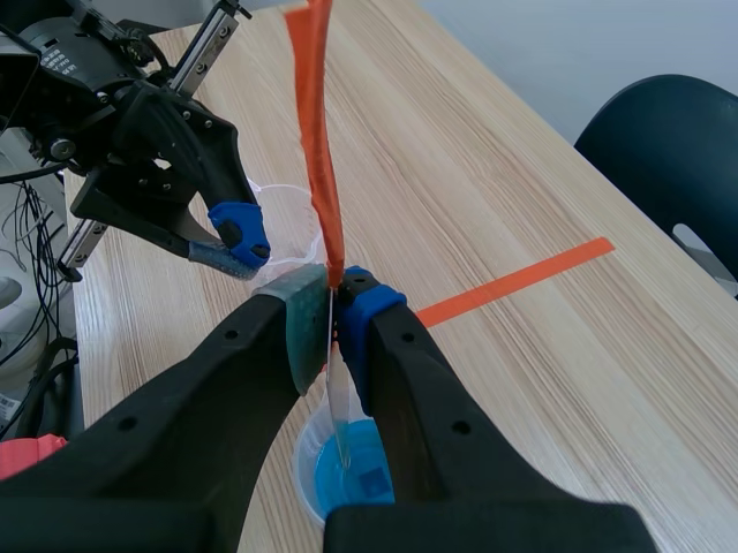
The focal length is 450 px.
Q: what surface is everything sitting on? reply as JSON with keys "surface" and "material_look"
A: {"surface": "table", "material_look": "light wood grain"}
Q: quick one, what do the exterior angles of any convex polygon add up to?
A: 360 degrees
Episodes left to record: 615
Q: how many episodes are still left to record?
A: There are 615 episodes left to record.
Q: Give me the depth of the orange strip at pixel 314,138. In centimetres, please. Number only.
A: 9.6
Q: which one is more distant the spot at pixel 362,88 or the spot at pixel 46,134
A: spot at pixel 362,88
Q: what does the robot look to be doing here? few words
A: dipping or stirring with a utensil in a cup
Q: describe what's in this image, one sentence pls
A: A black gripper holds a thin utensil with an orange-wrapped end over a clear cup with something blue in it, while a second robot gripper reaches near another clear cup on a light wood table.
